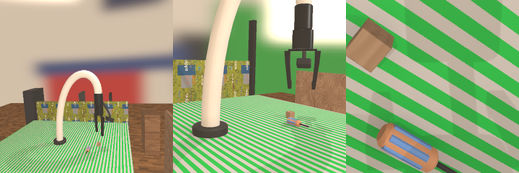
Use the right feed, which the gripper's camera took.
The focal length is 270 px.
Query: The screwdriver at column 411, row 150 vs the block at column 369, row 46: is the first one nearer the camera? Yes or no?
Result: No
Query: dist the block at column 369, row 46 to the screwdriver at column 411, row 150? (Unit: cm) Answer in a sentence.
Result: I'd say 8 cm.
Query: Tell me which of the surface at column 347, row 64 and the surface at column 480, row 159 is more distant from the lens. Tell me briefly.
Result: Looks like the surface at column 480, row 159.
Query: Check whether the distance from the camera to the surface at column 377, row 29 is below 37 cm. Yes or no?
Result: Yes
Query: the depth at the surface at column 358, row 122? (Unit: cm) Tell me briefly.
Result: 21 cm from the camera.
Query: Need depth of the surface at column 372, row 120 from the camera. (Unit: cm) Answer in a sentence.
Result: It's roughly 21 cm from the lens.
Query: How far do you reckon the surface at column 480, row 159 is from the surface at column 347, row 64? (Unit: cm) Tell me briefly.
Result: Looks like 13 cm.
